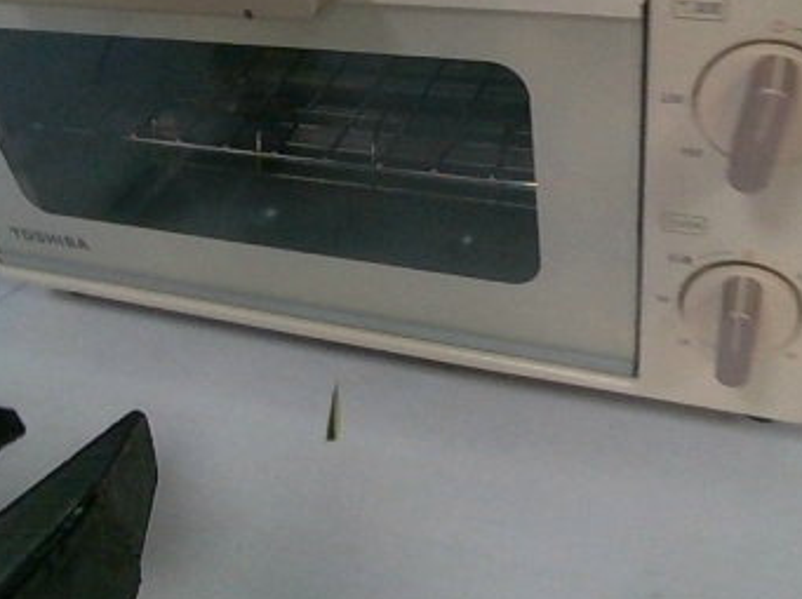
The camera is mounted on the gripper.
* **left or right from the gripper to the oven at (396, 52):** Left
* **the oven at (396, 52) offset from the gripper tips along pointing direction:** 19.6 cm
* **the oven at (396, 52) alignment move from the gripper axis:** Left by 2.2 cm; down by 2.7 cm
